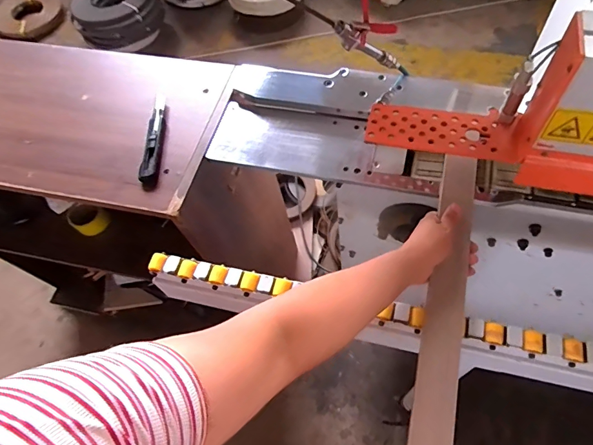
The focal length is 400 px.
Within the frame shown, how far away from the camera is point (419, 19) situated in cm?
237.7

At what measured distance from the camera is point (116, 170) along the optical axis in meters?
0.735

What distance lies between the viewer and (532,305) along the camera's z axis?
3.272 ft

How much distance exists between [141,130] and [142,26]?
1.836 metres

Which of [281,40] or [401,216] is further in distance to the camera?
[281,40]

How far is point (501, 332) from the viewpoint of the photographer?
51.7cm

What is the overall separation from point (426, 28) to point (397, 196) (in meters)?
2.062

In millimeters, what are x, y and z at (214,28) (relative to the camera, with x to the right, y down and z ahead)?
(-455, -1097, 2345)

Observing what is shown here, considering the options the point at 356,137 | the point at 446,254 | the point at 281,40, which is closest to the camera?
the point at 446,254

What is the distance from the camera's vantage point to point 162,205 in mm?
690

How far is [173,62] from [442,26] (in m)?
1.998

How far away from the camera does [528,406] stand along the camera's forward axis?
1.225m

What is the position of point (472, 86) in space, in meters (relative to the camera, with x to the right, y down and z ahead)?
(0.306, -0.236, 0.678)

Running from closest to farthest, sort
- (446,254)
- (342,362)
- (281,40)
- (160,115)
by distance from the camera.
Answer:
(446,254) → (160,115) → (342,362) → (281,40)

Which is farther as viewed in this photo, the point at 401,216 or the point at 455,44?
the point at 455,44

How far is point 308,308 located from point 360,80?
0.491 metres

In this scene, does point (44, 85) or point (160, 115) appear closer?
point (160, 115)

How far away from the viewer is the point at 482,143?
1.877 ft

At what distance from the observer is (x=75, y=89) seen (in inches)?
33.90

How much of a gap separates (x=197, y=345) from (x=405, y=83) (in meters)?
0.588

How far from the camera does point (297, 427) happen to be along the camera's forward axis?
1.337m

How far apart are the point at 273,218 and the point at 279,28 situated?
176.0 centimetres

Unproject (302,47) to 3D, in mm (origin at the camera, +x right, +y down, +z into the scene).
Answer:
(42, -960, 2234)
